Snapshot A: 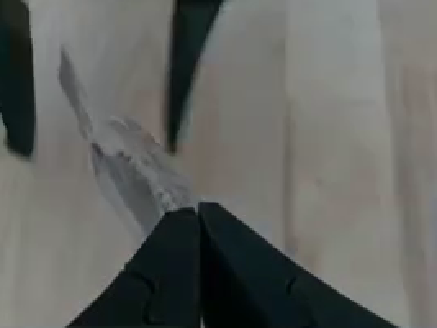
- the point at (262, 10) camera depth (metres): 0.283
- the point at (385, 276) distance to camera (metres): 0.219
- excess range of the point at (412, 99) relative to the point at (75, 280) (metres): 0.035
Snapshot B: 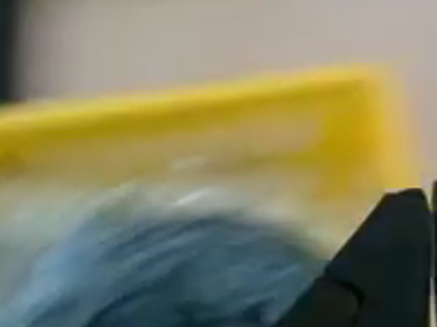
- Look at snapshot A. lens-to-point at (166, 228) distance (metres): 0.093
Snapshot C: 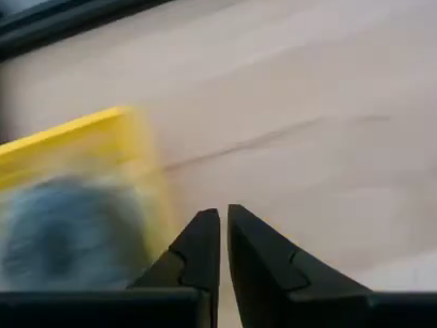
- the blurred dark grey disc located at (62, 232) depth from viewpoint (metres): 0.161
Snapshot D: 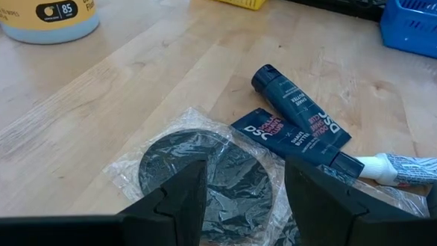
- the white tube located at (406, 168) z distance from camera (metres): 0.177
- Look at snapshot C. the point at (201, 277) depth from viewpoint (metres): 0.064
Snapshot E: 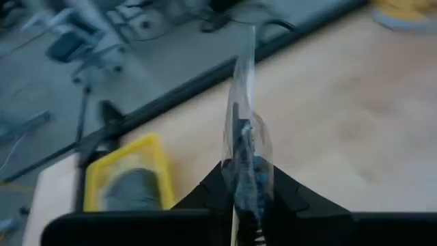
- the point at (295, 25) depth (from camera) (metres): 0.404
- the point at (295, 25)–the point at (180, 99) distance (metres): 0.252
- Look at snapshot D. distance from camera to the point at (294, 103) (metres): 0.216
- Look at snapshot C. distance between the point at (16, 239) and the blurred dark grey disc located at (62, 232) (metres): 0.024
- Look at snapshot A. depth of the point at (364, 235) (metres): 0.227
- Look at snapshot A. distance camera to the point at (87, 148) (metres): 0.249
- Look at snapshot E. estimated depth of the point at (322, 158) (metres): 0.271
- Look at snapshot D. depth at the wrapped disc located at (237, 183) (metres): 0.159
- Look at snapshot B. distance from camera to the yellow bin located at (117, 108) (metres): 0.165
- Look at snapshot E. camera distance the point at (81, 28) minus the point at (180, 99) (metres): 1.789
